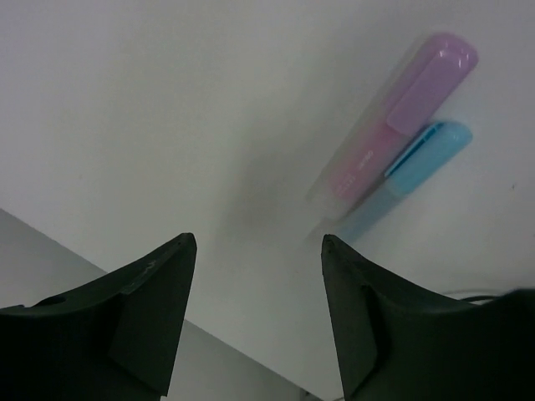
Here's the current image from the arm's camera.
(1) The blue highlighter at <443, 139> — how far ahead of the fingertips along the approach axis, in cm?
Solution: Roughly 4.4 cm.
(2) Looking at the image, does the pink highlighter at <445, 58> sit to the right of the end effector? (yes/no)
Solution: Yes.
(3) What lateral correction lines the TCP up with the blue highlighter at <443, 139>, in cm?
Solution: Right by 9.2 cm.
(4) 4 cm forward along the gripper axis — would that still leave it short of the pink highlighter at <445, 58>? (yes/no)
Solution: Yes.
